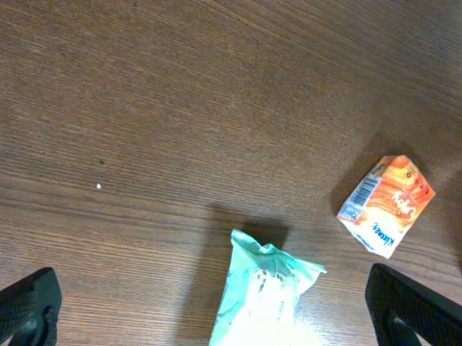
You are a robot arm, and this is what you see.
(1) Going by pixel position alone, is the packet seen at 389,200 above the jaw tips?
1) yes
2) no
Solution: 1) yes
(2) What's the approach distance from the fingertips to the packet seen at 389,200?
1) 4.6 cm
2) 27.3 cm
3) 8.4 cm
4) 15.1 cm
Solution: 4) 15.1 cm
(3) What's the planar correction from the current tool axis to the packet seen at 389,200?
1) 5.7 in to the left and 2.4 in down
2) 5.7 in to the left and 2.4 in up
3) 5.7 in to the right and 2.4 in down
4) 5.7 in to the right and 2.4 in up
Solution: 3) 5.7 in to the right and 2.4 in down
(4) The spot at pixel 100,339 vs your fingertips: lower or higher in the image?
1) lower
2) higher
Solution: 1) lower
